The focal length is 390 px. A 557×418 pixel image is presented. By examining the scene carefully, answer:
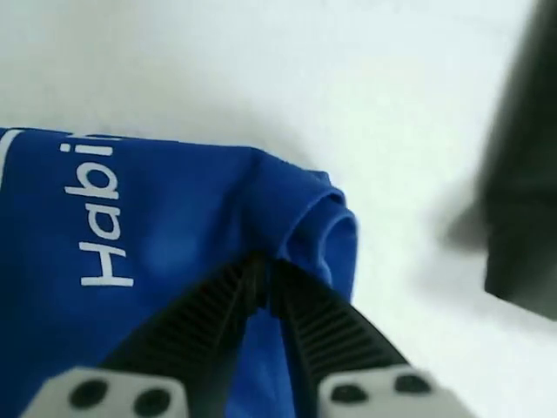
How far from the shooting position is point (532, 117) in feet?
0.445

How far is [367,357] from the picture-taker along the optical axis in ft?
0.282

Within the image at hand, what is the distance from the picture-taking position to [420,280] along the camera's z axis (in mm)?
159

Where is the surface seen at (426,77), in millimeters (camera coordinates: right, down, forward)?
(50, -47, 142)

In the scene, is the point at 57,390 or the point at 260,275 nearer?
the point at 57,390

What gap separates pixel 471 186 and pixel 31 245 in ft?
0.521

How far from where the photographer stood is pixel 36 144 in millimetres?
134

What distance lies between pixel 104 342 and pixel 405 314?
0.115 m

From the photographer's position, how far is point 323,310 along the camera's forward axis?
0.101 m

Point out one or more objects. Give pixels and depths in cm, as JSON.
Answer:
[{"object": "dark green shirt", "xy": [522, 174], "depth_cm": 13.6}, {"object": "blue shirt", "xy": [175, 210], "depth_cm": 13.3}]

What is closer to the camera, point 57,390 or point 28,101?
point 57,390

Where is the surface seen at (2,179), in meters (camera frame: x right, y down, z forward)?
(-0.097, -0.010, 0.133)

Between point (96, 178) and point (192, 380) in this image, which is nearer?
point (192, 380)

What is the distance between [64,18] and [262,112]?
0.251 feet

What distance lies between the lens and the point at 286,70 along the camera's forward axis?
0.142 metres

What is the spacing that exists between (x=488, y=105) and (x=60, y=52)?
156 mm

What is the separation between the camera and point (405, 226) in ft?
0.505

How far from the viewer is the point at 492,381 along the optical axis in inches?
6.63
